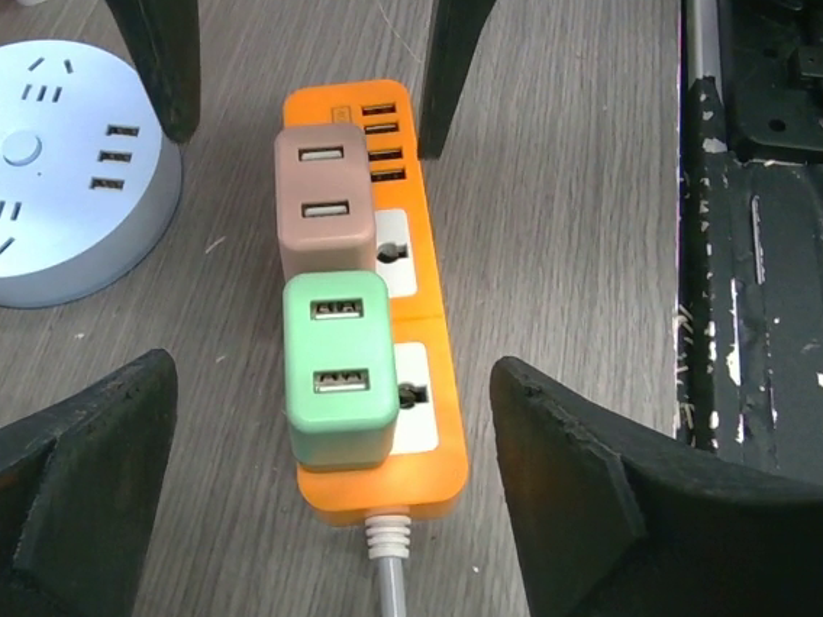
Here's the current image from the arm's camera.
Prompt: Is the orange plastic socket strip near (371, 103) a place that the green plastic USB plug reaches by moving closer to the camera or farther from the camera?
Response: Farther

Prompt: How should the small orange power strip near (418, 483) be displaced, using the camera's left/right, up/down and forward/back directions, so that it sits where the green plastic USB plug near (341, 385) is? [mm]
Response: 21mm left, then 31mm up, then 31mm back

Prompt: What vertical direction in the picture is the orange plastic socket strip near (371, 103) from the green plastic USB plug, up or down?
Response: Up

Prompt: If the fingers spread to 50mm, is the green plastic USB plug too wide for them?
Response: No

